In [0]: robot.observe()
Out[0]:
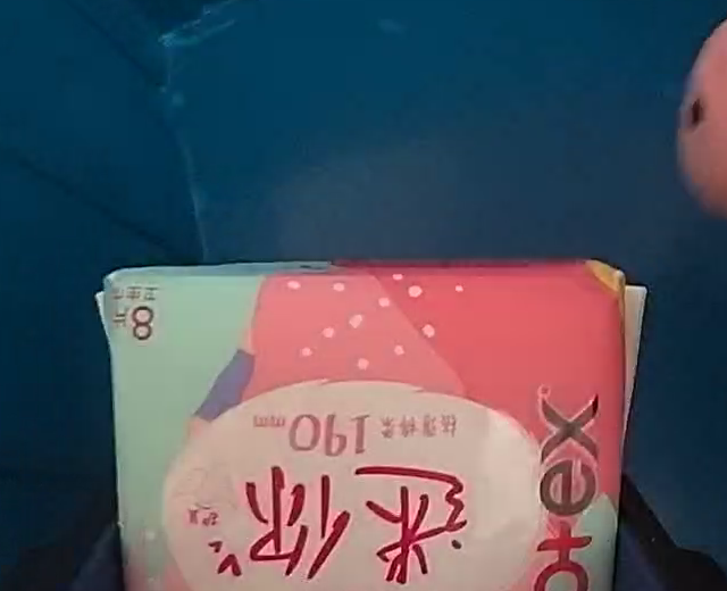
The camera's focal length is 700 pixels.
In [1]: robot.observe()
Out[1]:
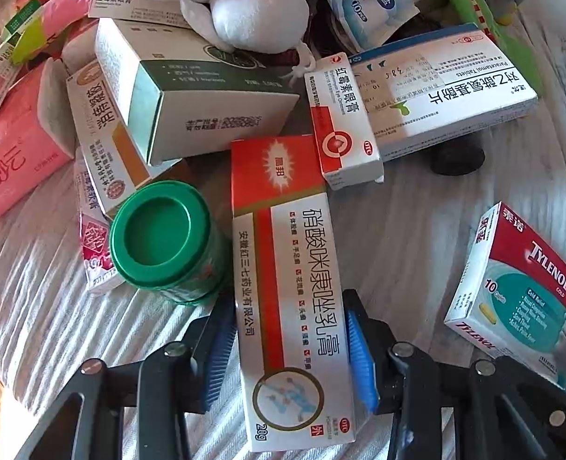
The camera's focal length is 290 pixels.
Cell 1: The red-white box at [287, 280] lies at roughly 4.3 inches from the camera.
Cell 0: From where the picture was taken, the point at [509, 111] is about 10.8 inches away.
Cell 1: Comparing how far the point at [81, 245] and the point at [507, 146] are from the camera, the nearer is the point at [81, 245].
